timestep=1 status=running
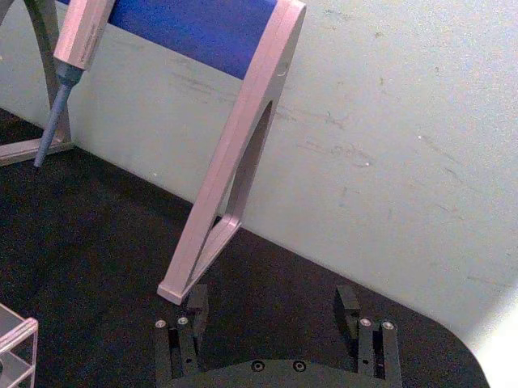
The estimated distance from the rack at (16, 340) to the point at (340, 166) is 336 millimeters.
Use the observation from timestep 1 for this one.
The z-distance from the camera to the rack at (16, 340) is 152 millimeters.
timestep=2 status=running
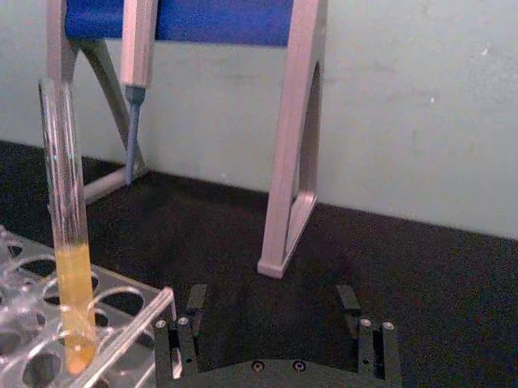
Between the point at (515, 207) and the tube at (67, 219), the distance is 452 millimeters.
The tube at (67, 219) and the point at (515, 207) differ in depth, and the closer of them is the tube at (67, 219).
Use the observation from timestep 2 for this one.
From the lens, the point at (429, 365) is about 228 millimeters away.
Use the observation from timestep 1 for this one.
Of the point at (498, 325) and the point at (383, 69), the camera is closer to the point at (383, 69).
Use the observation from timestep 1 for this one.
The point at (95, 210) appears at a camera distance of 368 millimeters.
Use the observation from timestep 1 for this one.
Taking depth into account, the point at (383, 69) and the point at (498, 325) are 350 millimeters apart.
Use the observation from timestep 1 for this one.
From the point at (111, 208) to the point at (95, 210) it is 18 millimeters.
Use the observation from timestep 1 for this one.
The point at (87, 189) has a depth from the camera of 398 millimeters.
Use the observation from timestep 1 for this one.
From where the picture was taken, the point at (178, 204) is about 440 millimeters away.
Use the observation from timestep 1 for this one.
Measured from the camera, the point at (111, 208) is 381 millimeters away.
